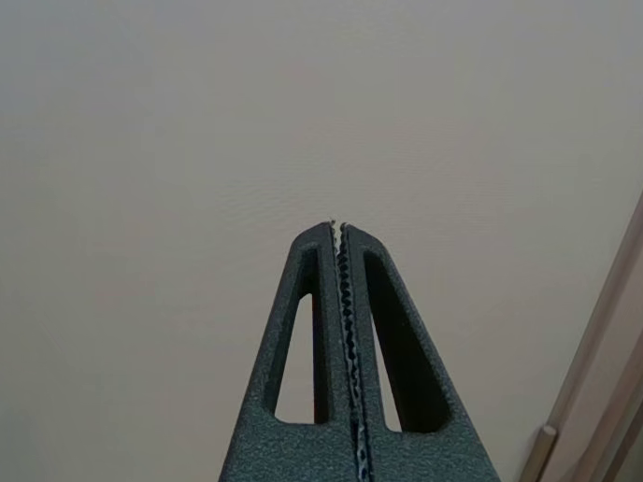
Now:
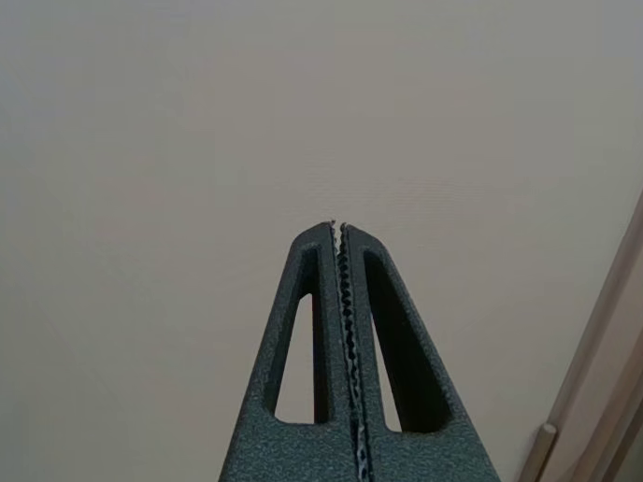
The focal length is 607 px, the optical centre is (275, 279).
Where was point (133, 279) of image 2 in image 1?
[132, 281]
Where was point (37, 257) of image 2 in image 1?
[37, 258]
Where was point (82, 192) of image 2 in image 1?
[81, 194]
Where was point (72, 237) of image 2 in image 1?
[71, 239]
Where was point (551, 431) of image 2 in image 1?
[551, 432]
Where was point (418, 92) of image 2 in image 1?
[416, 94]
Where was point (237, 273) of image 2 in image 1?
[236, 274]
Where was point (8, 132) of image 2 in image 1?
[7, 133]
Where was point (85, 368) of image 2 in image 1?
[84, 369]
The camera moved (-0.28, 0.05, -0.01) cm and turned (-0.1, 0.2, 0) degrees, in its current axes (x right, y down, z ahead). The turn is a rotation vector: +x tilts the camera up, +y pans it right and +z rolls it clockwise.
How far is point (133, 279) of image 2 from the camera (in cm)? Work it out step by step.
Same point in image 1: (132, 281)
Lens distortion: small
With the camera's turn undone = (132, 281) rotated by (0.1, -0.2, 0) degrees = (130, 280)
Shift in x = 130 - 133 = -3 px, too small to triangulate
Depth ~ 57.9 cm
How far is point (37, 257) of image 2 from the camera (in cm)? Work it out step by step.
Same point in image 1: (37, 258)
Lens distortion: small
With the camera's turn undone = (37, 258) rotated by (0.1, -0.2, 0) degrees = (35, 257)
Shift in x = 35 - 37 = -2 px, too small to triangulate
Depth ~ 57.8 cm
